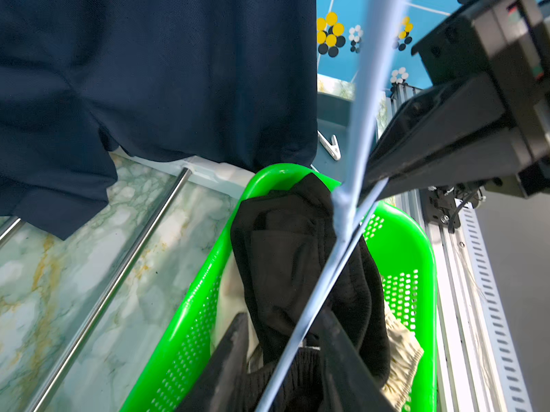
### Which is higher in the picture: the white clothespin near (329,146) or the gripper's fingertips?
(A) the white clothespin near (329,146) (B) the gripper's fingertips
A

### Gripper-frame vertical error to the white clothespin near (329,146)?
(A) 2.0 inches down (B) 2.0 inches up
A

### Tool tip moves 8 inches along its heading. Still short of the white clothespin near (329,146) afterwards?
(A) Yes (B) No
A

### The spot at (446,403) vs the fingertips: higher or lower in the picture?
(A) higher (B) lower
B

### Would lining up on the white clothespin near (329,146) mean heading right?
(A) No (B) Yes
B

